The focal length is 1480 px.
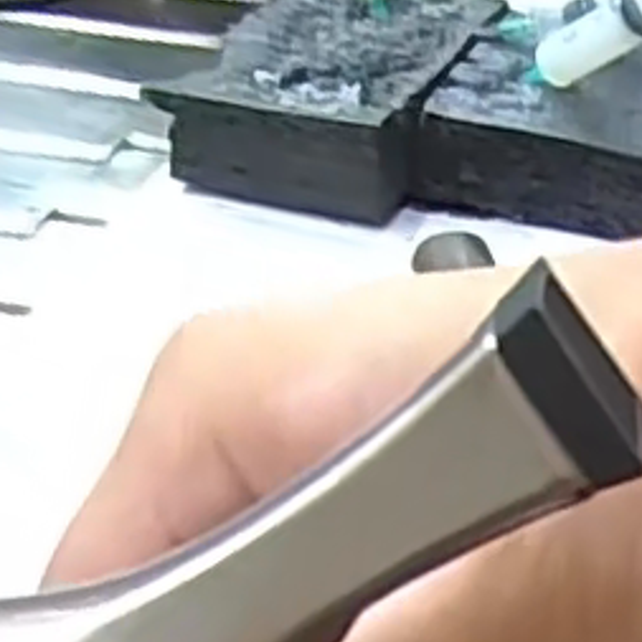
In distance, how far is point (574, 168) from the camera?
1.485 feet

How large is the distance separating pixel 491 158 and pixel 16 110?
293mm

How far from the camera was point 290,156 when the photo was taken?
0.462 meters

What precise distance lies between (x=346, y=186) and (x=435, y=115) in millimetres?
37

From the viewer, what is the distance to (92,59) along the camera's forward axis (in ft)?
2.373

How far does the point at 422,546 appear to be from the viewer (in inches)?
5.95

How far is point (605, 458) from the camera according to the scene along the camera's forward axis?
144mm

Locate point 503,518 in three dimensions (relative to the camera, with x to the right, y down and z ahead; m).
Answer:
(0.018, 0.020, 0.148)

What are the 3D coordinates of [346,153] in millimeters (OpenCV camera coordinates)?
(8, -51, 452)

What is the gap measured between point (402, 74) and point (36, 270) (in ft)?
0.541

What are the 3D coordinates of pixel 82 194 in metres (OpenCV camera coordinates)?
(-0.095, -0.051, 0.609)

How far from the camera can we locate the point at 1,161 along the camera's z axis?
63.9cm

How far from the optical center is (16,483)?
469 mm

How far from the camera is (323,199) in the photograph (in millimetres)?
463

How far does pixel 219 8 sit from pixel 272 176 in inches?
13.26

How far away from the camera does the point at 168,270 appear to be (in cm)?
49.5
